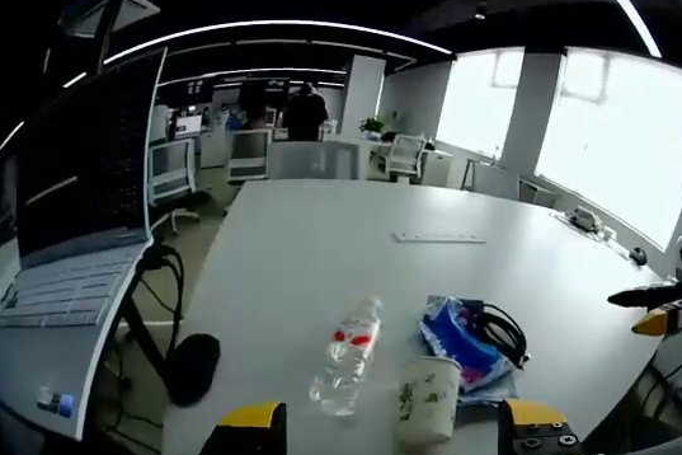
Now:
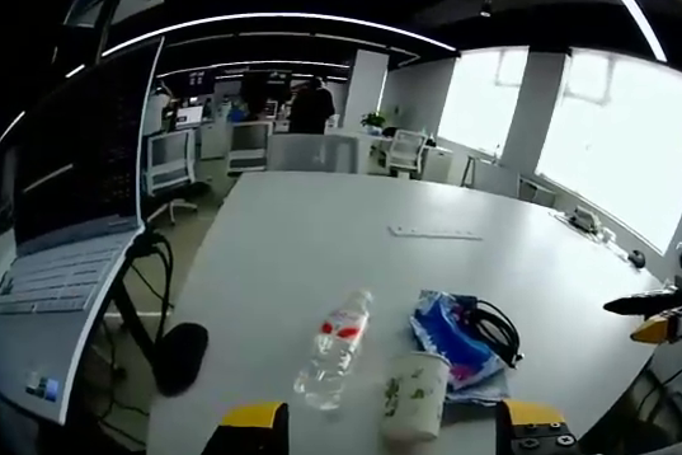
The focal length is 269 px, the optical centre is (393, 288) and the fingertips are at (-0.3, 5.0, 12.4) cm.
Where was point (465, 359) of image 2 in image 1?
[474, 362]
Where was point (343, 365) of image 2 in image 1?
[358, 372]
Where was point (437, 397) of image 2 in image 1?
[450, 400]
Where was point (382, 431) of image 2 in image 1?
[398, 435]
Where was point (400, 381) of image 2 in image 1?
[414, 386]
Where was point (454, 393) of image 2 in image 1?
[465, 395]
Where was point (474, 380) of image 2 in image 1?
[483, 382]
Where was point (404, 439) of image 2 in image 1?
[419, 442]
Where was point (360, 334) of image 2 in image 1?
[372, 341]
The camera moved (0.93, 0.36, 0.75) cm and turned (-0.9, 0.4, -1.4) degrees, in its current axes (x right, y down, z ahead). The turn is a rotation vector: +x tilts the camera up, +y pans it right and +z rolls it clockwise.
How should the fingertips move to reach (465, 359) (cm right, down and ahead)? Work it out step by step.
Same point in image 1: (474, 362)
Lens distortion: small
Corrected for the turn = (474, 362) rotated by (0.9, -0.4, 1.4) degrees = (470, 359)
Shift in x = 470 - 465 = 5 px, too small to triangulate
Depth ≈ 31.9 cm
Right of the camera ≈ 9.0 cm
Down from the camera ≈ 8.8 cm
Offset = (right, down, depth) - fingertips = (9.0, 8.8, 31.9) - (-0.3, 5.0, 12.4) = (9.3, 3.8, 19.5) cm
Between the fingers? no
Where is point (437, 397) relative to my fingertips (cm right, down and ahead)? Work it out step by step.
Same point in image 1: (450, 400)
Lens distortion: small
Corrected for the turn = (450, 400) rotated by (0.9, -0.4, 1.4) degrees = (445, 396)
Shift in x = 445 - 437 = 8 px, too small to triangulate
Depth ≈ 23.9 cm
Right of the camera ≈ 4.2 cm
Down from the camera ≈ 10.4 cm
Offset = (right, down, depth) - fingertips = (4.2, 10.4, 23.9) - (-0.3, 5.0, 12.4) = (4.5, 5.4, 11.5) cm
Between the fingers? no
